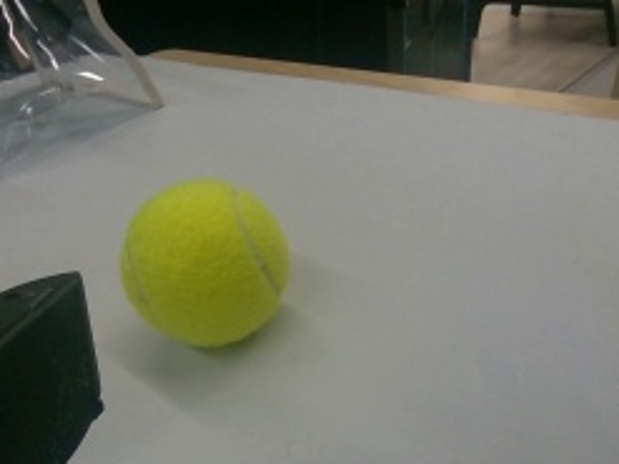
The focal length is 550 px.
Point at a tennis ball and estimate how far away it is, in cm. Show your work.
Position in the image: (206, 257)
Endpoints: (121, 262), (286, 262)
Size in the image = 286 − 121 = 165 px
True size ≈ 6.2 cm
Distance = focal length × true size / size in the image = 550 × 6.2 / 165 = 20.7 cm
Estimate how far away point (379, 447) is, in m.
0.183
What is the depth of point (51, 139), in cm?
45.9
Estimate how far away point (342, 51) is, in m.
1.564
